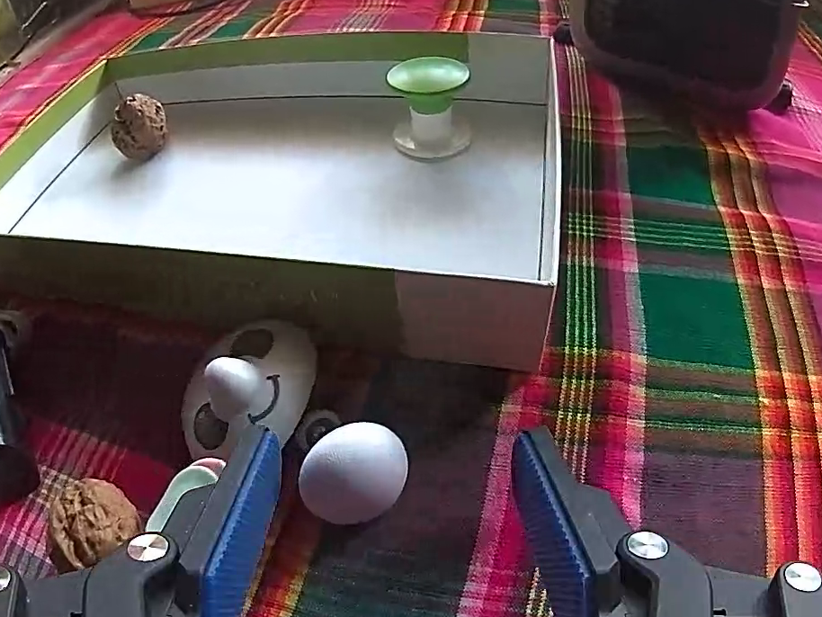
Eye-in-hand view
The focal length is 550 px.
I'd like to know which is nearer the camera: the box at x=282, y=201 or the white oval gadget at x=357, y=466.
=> the white oval gadget
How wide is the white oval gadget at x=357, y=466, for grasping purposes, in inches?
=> about 0.9in
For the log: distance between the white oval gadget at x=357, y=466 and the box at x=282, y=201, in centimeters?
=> about 12.5cm
